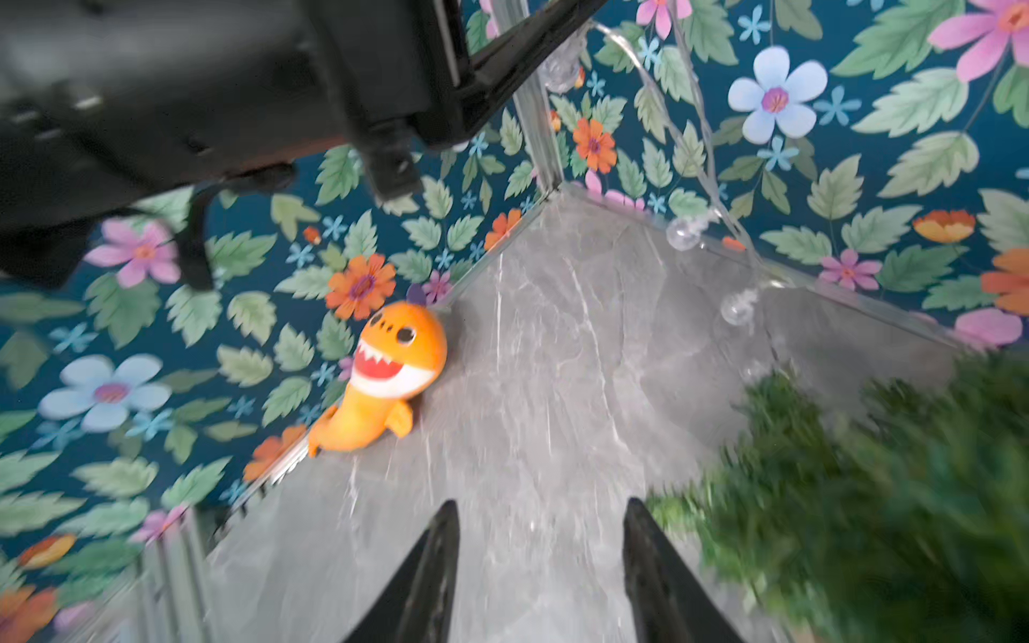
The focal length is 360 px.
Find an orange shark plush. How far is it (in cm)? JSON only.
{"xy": [402, 344], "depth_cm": 43.5}
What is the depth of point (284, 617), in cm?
39.1
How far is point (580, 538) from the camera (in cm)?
36.0
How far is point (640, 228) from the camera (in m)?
0.561
